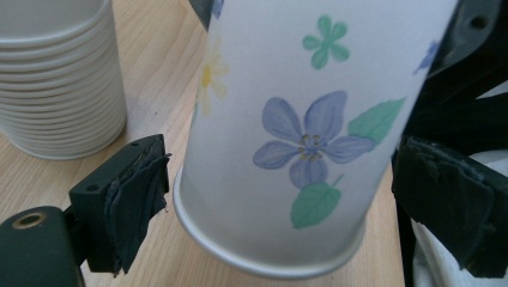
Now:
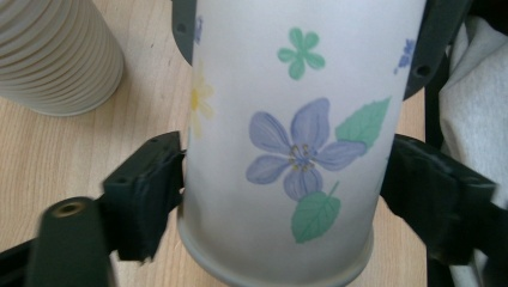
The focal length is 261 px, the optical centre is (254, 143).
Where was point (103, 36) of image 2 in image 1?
[118, 93]
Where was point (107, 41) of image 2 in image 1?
[120, 98]
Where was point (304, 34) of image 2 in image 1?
moved
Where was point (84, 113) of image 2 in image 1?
[70, 159]
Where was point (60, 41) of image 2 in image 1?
[85, 84]
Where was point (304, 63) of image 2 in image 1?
moved
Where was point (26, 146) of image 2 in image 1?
out of view
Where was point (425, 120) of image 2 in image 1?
[397, 221]
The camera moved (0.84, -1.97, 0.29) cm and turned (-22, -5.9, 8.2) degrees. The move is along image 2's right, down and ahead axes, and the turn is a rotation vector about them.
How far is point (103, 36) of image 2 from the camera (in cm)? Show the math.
In image 1: (118, 93)
Lens distortion: small
Corrected for the turn = (118, 93) rotated by (22, 5.9, -8.2) degrees = (120, 3)
Shift in y = 3 - 36 = -33 px
Pixels from centre = 3 - 143 = -140 px
Depth = (focal length * move down - pixels from centre * move ahead) / shift = (261 * (-1.97) - (-140) * 0.29) / (-33) = (-514.17 - (-40.6)) / (-33) = -473.57 / (-33) = 14.4 cm
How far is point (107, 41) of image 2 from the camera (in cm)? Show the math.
In image 1: (120, 98)
Lens distortion: small
Corrected for the turn = (120, 98) rotated by (22, 5.9, -8.2) degrees = (124, 8)
Shift in y = 8 - 41 = -33 px
Pixels from centre = 8 - 143 = -135 px
Depth = (focal length * move down - pixels from centre * move ahead) / shift = (261 * (-1.97) - (-135) * 0.29) / (-33) = (-514.17 - (-39.15)) / (-33) = -475.02 / (-33) = 14.4 cm
